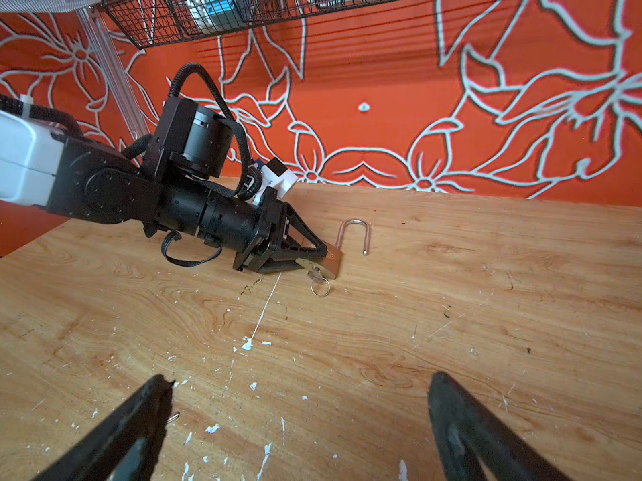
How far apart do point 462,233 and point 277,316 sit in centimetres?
28.5

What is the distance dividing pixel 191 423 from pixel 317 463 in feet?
0.377

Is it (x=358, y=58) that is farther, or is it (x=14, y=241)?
(x=14, y=241)

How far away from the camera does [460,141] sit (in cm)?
46.9

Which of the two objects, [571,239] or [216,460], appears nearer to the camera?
[216,460]

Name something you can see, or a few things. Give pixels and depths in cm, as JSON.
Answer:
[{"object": "key", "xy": [315, 275], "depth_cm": 36.2}]

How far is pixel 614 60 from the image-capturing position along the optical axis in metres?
0.361

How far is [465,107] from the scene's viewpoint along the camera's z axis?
0.440 metres

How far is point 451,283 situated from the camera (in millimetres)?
335

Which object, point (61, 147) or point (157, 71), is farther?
point (157, 71)

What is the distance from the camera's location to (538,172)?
0.454 meters

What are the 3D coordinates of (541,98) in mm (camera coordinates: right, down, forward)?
(309, -190, 404)

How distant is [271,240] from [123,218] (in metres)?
0.139

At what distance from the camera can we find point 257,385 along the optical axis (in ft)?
0.843

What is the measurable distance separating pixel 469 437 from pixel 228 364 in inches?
9.84

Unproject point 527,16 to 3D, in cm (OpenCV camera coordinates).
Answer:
(26.3, -27.1, 36.2)

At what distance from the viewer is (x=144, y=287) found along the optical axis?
1.224 feet

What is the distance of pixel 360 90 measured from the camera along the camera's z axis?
0.479 metres
